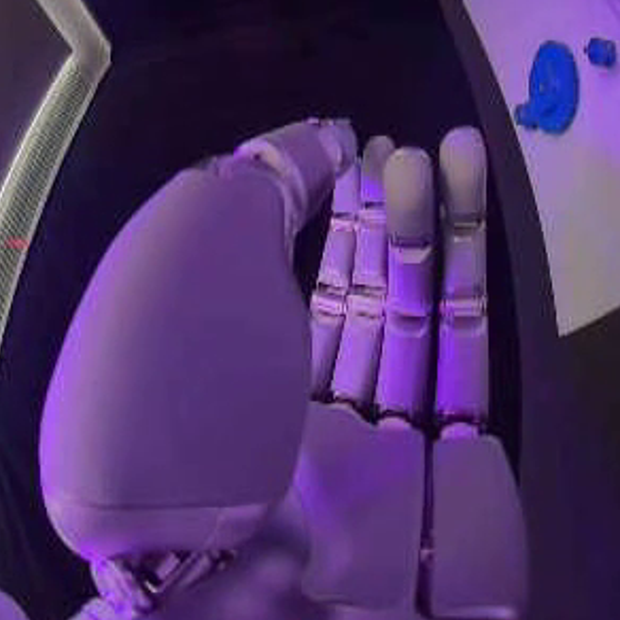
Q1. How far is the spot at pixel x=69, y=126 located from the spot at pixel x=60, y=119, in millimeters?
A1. 55

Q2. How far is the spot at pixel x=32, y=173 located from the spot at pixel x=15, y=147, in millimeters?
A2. 181

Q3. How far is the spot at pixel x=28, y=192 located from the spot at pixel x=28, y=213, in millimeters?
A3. 84

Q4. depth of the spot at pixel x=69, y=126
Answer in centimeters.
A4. 98.9

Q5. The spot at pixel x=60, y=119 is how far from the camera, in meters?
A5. 0.952

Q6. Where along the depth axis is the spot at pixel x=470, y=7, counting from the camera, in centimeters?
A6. 25.7

